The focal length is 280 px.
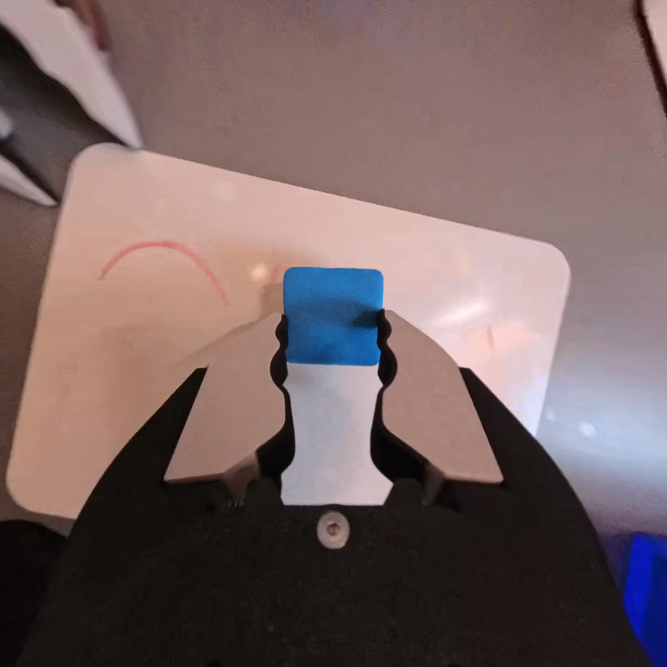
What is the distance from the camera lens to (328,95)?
0.587 ft

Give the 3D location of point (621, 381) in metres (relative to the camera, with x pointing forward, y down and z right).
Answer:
(0.185, 0.032, 0.191)

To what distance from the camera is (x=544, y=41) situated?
0.183m

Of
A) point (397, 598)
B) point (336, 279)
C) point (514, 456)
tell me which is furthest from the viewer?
point (336, 279)

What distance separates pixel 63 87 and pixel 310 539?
28.0 centimetres

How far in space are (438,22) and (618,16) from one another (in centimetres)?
11.9

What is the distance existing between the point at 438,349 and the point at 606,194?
192 millimetres

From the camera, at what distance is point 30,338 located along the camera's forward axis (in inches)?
6.89

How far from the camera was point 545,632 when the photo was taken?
0.039m

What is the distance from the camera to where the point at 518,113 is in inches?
7.19

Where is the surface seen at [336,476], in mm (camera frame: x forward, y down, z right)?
(180, 92, 2)

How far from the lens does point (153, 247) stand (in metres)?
0.176

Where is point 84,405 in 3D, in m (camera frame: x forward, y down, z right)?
(0.176, 0.046, -0.156)

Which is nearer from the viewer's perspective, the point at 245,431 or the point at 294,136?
the point at 245,431

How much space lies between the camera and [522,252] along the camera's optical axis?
7.20 inches

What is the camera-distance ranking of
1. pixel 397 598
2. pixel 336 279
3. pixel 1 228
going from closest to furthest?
pixel 397 598, pixel 336 279, pixel 1 228

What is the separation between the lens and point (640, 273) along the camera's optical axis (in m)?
0.185

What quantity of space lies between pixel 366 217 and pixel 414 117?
7.2 centimetres

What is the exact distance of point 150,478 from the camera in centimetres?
6.1

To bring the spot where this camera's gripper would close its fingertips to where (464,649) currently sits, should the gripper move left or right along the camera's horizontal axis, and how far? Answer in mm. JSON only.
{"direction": "right", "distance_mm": 18}

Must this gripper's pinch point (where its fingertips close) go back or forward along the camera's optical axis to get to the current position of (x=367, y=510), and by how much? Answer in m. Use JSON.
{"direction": "back", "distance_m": 0.092}

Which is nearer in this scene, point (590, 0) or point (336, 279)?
point (336, 279)

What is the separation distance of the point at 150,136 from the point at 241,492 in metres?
0.216

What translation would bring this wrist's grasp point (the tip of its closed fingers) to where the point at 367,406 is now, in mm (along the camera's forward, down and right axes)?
(36, 55, 22)

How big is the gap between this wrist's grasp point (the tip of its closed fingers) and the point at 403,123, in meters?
0.140

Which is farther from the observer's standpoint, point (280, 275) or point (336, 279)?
point (280, 275)

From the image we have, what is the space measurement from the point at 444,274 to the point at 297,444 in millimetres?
144
